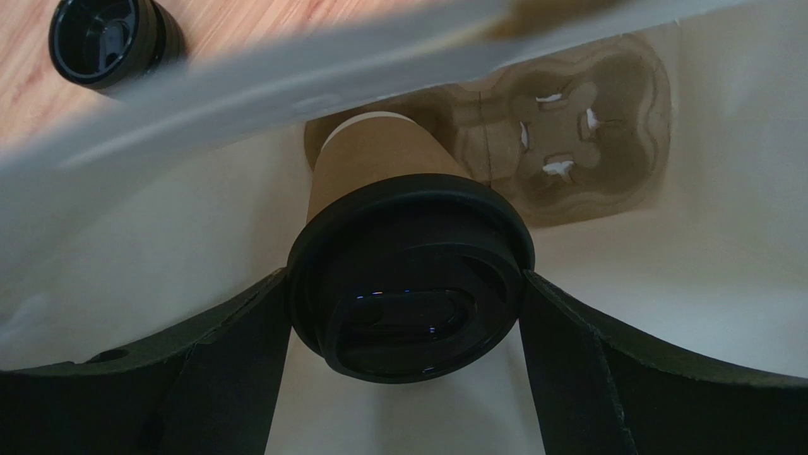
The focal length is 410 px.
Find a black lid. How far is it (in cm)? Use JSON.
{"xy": [411, 254], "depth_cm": 11.6}
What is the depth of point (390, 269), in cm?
11.8
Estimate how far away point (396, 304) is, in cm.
12.8
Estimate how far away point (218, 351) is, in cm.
8.7
